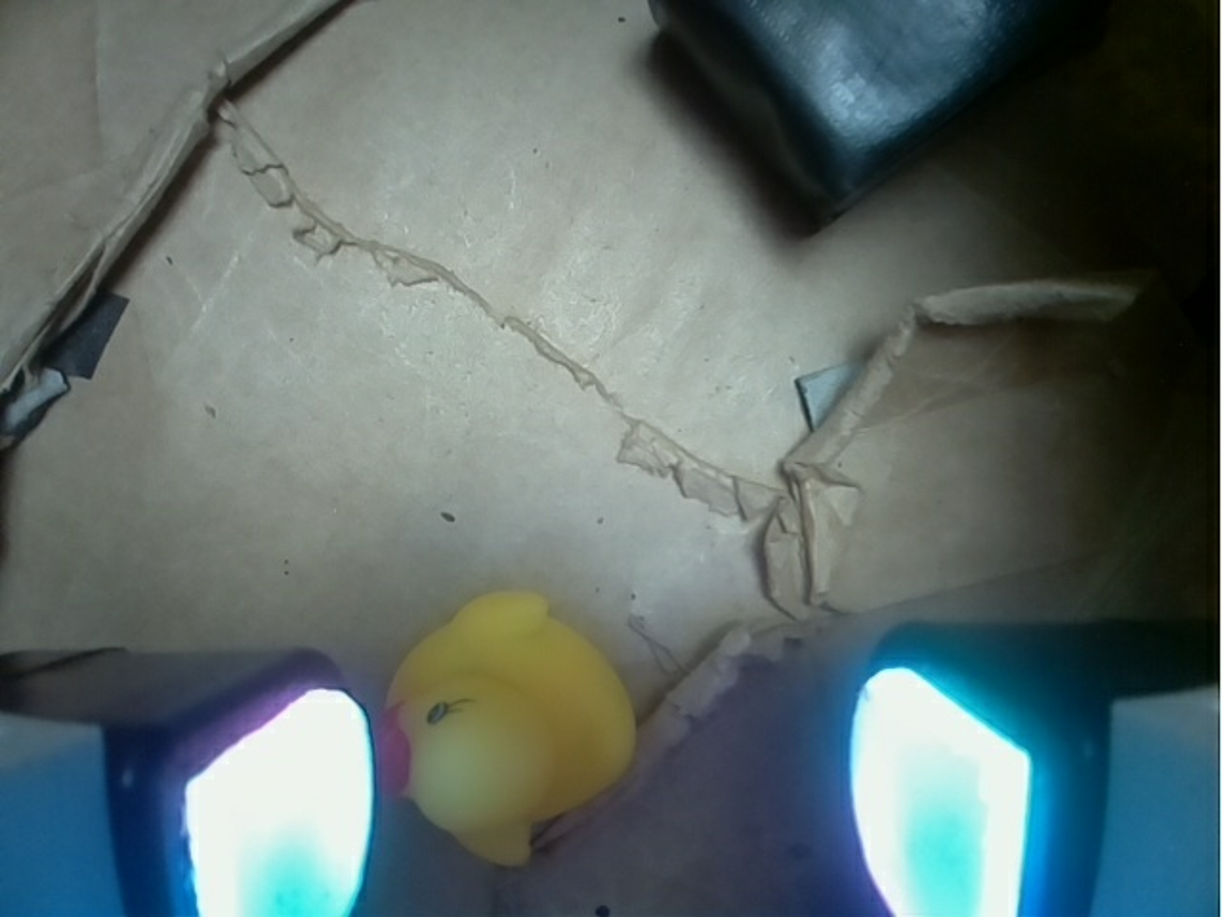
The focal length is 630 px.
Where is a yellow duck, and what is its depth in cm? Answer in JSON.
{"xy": [506, 726], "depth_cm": 7.3}
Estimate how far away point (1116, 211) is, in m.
0.097
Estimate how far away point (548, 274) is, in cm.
9.8
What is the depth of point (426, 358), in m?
0.097
